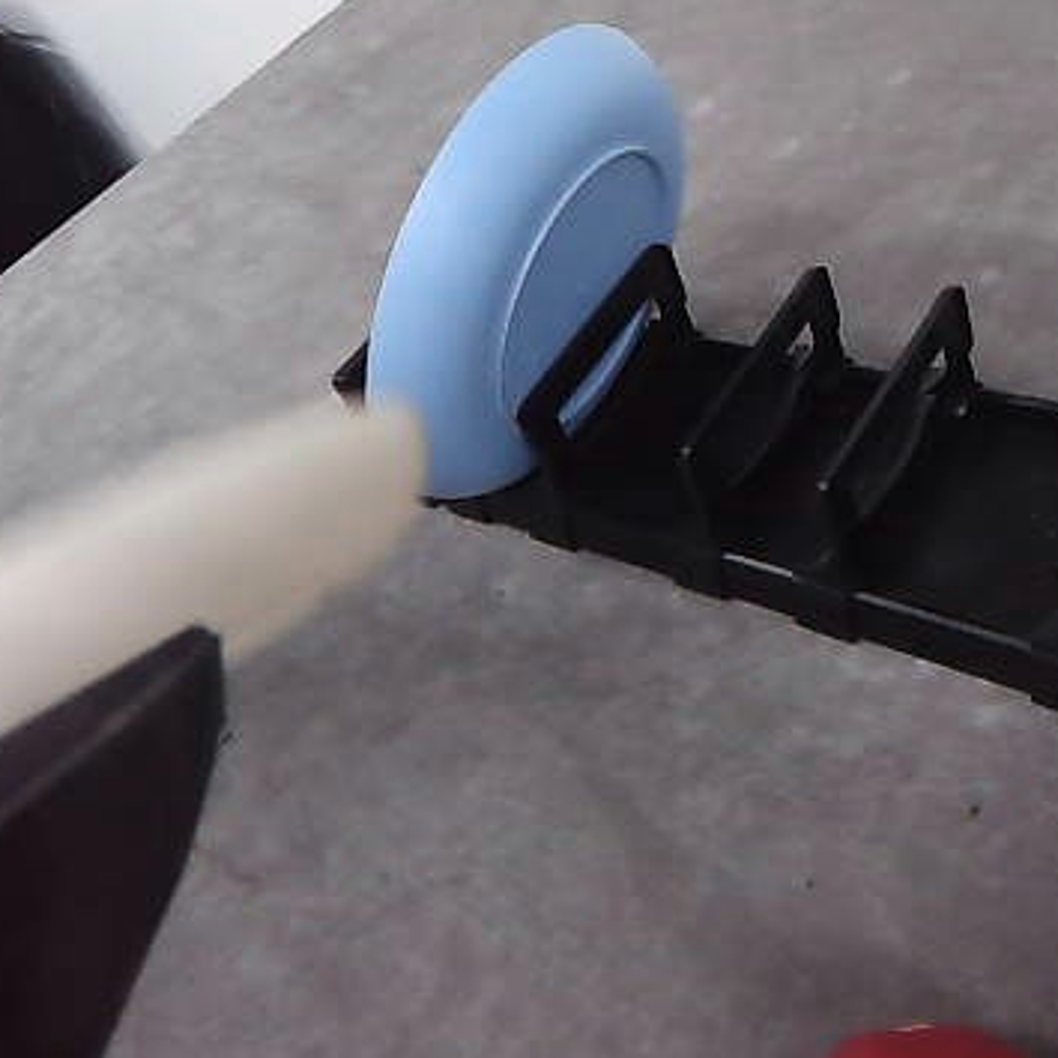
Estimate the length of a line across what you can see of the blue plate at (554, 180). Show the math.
Actual size ≈ 15.9 cm
Edges: (421, 414), (641, 55)
Size in pixels = √((641 - 421)² + (414 - 55)²) = 421 px
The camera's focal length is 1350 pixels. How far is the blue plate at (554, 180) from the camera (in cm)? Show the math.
Depth = focal length × actual size / size in pixels = 1350 × 15.9 / 421 = 51.0 cm
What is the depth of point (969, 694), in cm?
45.1
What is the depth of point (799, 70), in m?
0.778
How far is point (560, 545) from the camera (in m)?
0.560
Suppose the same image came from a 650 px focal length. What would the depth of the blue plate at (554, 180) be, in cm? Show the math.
Depth = focal length × actual size / size in pixels = 650 × 15.9 / 421 = 24.5 cm
